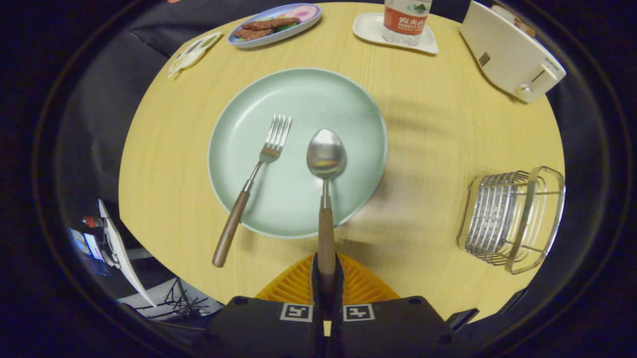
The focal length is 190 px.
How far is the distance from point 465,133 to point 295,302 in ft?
0.816

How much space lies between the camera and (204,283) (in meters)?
0.213

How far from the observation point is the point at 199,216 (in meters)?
0.221

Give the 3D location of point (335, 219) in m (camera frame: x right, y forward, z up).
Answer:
(0.015, 0.168, -0.043)

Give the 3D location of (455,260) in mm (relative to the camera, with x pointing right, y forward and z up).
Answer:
(154, 146, -110)

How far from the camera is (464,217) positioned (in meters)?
0.151

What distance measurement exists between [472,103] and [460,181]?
0.440 feet

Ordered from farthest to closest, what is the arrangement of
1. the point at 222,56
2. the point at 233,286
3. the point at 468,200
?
the point at 222,56
the point at 233,286
the point at 468,200

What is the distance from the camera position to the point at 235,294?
0.200 m

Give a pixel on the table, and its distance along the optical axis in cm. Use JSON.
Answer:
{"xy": [445, 120], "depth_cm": 16.9}

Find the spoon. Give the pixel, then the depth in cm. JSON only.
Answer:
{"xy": [325, 162], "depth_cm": 17.2}

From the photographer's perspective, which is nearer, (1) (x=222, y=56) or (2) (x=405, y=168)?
(2) (x=405, y=168)

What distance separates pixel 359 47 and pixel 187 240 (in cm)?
44.1

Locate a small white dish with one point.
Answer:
[193, 52]

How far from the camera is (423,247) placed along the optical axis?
158mm

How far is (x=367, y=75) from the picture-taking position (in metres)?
0.197

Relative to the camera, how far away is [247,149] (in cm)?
20.9

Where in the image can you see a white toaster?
(508, 51)

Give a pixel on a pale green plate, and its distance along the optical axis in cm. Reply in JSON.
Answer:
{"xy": [301, 103], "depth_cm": 20.1}

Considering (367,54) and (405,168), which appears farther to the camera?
(367,54)

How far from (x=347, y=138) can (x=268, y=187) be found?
0.341 feet

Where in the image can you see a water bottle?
(407, 3)

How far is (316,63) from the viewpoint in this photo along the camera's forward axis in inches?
8.48
